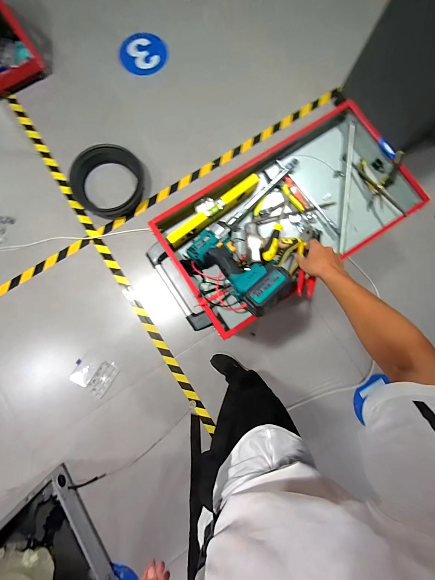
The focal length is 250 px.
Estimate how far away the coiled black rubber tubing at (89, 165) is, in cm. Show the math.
Opposite edges: (69, 181), (145, 181)
Real size parallel to the image plane: about 41.4 cm
Size in the image = 145 - 69 = 76 px
Distance = focal length * real size / size in the image = 250 * 41.4 / 76 = 136.2 cm
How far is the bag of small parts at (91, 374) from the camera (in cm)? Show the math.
Opposite edges: (76, 361), (112, 384)
Real size parallel to the image plane: about 22.2 cm
Size in the image = sqrt((112 - 76)^2 + (384 - 361)^2) = 43 px
Distance = focal length * real size / size in the image = 250 * 22.2 / 43 = 129.1 cm
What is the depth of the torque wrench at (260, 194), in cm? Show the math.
Opposite edges: (229, 226), (297, 160)
Real size parallel to the image plane: about 26.2 cm
Size in the image = sqrt((297 - 229)^2 + (226 - 160)^2) = 95 px
Distance = focal length * real size / size in the image = 250 * 26.2 / 95 = 68.9 cm
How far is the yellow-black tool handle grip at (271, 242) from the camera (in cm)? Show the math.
Opposite edges: (282, 226), (264, 261)
Real size parallel to the image plane: about 10.2 cm
Size in the image = sqrt((282 - 264)^2 + (261 - 226)^2) = 39 px
Distance = focal length * real size / size in the image = 250 * 10.2 / 39 = 65.4 cm
